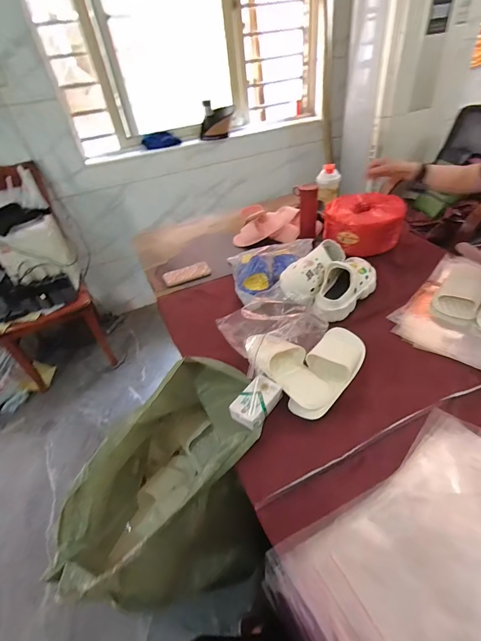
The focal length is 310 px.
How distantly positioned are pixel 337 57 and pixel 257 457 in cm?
191.0

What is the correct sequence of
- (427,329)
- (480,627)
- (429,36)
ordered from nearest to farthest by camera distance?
(480,627)
(427,329)
(429,36)

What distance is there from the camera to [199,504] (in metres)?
0.580

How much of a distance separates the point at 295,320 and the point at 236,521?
42.6cm

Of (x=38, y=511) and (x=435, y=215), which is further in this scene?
(x=435, y=215)

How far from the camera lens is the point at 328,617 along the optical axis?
0.409 m

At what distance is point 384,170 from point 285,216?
1.213 ft

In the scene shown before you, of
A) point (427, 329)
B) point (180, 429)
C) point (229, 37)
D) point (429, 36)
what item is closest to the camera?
point (427, 329)

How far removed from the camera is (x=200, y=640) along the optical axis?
1.661 feet

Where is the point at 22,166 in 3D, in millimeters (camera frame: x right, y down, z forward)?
(-885, -622, 1332)

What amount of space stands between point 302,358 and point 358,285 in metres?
0.277

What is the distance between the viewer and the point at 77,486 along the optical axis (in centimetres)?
58.7

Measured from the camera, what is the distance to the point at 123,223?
5.374 ft

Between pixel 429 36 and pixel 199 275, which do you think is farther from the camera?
pixel 429 36

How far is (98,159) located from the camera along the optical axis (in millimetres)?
1558

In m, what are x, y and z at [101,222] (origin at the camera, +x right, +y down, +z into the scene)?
(-0.663, -0.465, 1.539)

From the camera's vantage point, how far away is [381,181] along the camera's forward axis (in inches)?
67.12

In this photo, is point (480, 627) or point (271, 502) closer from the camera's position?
point (480, 627)

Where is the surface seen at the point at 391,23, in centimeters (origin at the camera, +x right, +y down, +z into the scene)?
(62.2, -121.6, 132.2)

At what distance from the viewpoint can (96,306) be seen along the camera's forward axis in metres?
1.776

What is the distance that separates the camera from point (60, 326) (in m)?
1.478

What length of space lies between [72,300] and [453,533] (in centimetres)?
151.5

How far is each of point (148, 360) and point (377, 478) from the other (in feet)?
4.324
